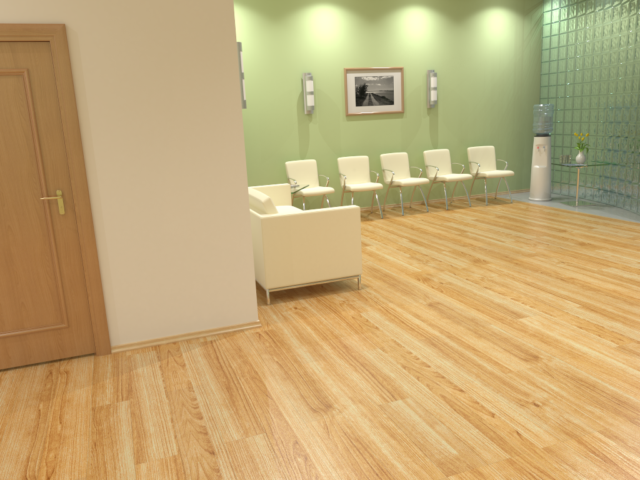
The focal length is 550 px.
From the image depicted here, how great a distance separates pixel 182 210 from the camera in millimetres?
3773

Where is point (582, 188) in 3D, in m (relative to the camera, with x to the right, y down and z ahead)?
(4.18, -0.82, 8.85)

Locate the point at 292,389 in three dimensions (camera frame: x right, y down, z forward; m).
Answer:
(-0.16, 0.85, 3.16)

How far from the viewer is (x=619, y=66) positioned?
25.5ft

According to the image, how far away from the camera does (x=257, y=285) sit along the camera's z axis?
5138mm

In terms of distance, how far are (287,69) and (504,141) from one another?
4.01m

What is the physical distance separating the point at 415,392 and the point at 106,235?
2188 millimetres

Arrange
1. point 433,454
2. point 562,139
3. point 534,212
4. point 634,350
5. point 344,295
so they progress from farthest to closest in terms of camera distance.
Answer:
1. point 562,139
2. point 534,212
3. point 344,295
4. point 634,350
5. point 433,454

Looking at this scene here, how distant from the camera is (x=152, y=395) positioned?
3163 mm

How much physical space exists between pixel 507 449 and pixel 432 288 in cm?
237

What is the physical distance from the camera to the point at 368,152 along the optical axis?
8.65 m

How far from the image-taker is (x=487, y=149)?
9.15 metres

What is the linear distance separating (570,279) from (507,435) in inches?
106

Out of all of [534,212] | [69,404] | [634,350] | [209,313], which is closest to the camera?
[69,404]

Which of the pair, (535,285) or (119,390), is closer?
(119,390)

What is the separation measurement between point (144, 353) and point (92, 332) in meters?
0.37

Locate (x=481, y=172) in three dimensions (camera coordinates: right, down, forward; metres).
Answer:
(2.60, -1.09, 8.91)

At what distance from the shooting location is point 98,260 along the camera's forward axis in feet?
11.9

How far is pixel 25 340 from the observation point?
3588 mm

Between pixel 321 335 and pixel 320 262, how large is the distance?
0.90m

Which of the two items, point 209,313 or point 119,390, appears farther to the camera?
point 209,313

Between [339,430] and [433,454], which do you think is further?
[339,430]

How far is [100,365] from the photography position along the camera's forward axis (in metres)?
3.60
